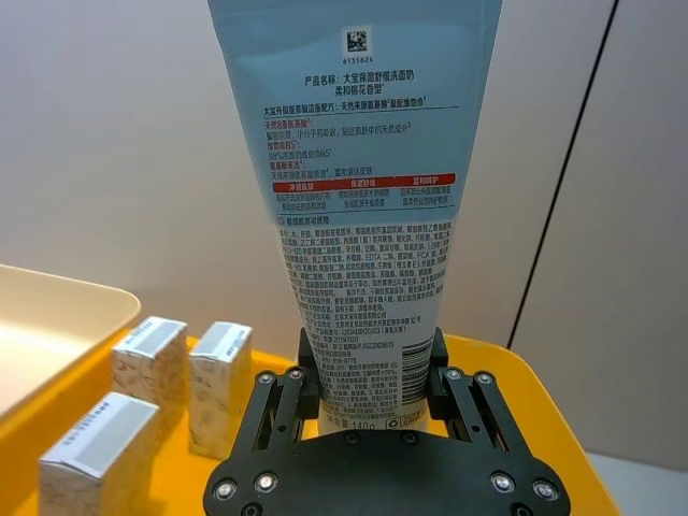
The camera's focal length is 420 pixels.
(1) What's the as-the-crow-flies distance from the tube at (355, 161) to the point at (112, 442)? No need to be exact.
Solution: Best guess: 9 inches.
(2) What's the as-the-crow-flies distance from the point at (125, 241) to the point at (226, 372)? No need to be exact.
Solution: Best guess: 9 inches.
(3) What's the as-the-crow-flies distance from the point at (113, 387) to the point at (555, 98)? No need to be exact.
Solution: Best guess: 17 inches.
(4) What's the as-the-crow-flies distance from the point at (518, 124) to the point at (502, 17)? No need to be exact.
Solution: Best guess: 4 inches.
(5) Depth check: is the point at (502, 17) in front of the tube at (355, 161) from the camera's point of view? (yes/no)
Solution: no
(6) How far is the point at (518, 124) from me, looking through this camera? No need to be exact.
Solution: Approximately 15 inches.
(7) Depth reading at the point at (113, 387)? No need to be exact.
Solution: I'd say 13 inches.
